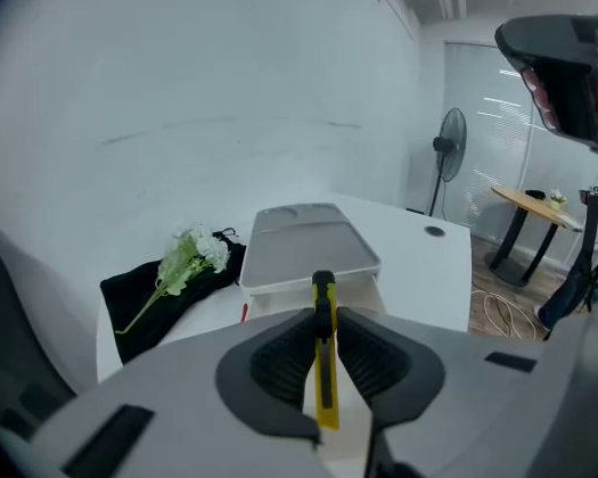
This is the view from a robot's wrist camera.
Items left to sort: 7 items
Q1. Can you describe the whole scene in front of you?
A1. A white table stands against a white wall, holding a shallow grey-white tray and a bunch of white flowers lying on a black cloth. Your gripper is in the foreground, with a yellow and black object between its fingers. In the background on the right there is a standing fan and a small round table with a wooden top.

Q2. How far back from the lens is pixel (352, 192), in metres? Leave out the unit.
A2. 0.96

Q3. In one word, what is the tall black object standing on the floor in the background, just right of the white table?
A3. Fan

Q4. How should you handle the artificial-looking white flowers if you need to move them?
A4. Grip them gently by the green stem so the white blooms aren't crushed.

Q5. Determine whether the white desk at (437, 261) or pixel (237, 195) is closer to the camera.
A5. white desk at (437, 261)

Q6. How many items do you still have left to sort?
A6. 7 items

